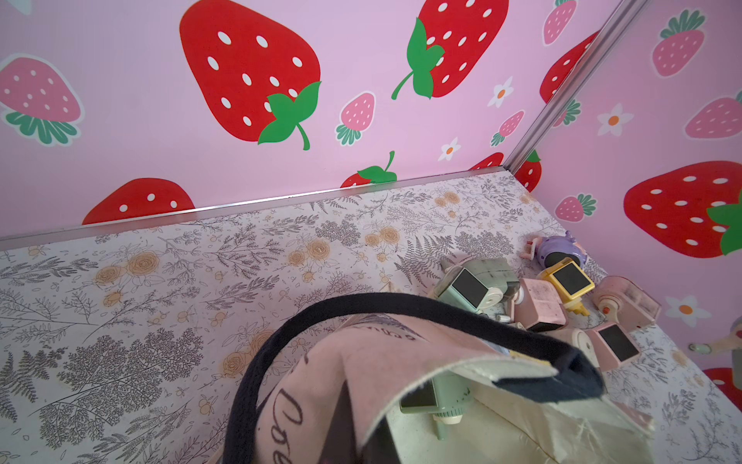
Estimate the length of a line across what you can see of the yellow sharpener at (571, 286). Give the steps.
Actual span ≈ 5.4 cm
Endpoints: (560, 297), (586, 275)
Span in pixels = √((586 − 560)² + (297 − 275)²) = 34 px
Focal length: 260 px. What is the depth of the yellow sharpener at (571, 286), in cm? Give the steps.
Depth = focal length × actual span / span in pixels = 260 × 5.4 / 34 = 41.3 cm
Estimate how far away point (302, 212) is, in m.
0.495
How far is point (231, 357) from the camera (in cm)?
33.3
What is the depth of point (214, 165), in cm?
41.0
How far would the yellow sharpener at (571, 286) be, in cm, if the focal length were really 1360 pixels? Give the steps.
Depth = focal length × actual span / span in pixels = 1360 × 5.4 / 34 = 216.0 cm
